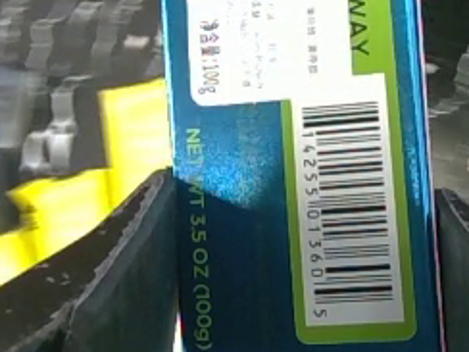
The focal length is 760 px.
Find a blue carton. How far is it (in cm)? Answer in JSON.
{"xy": [308, 276], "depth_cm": 12.9}
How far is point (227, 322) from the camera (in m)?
0.131
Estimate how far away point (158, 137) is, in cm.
33.9
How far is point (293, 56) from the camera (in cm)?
13.4
